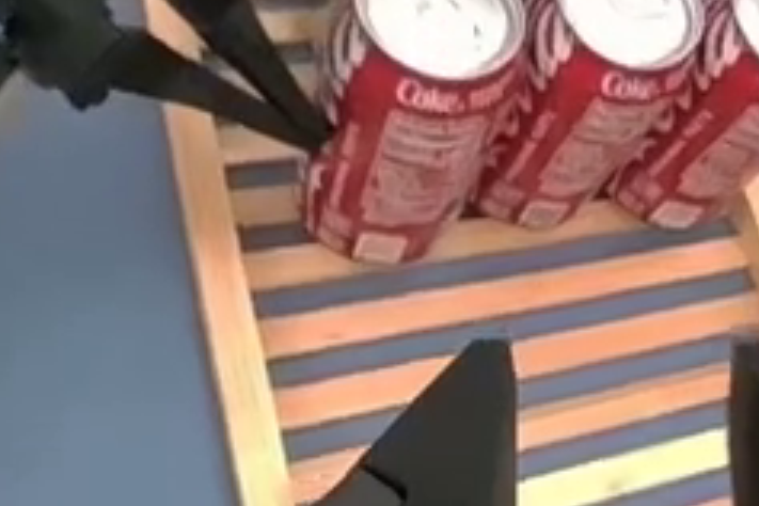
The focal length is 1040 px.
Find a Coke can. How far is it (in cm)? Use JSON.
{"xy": [430, 24], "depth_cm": 32.4}
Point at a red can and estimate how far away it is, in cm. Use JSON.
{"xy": [613, 8], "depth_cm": 34.5}
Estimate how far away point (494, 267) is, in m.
0.429
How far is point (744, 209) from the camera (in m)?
0.474
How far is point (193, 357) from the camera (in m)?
0.382
